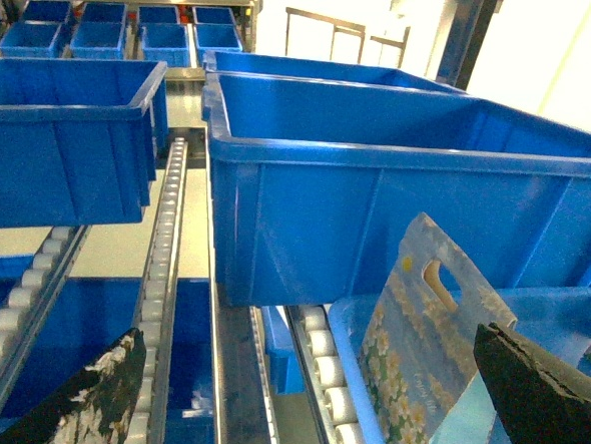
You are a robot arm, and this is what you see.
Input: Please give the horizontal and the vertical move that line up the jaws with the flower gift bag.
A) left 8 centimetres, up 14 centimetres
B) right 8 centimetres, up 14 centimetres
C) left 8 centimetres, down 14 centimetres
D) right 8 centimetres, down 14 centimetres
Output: D
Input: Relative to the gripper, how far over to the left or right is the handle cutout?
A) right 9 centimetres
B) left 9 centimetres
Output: A
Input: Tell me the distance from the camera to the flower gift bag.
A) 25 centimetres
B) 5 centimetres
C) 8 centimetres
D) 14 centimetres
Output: A
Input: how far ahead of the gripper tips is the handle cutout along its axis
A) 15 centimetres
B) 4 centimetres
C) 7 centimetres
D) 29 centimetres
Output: A
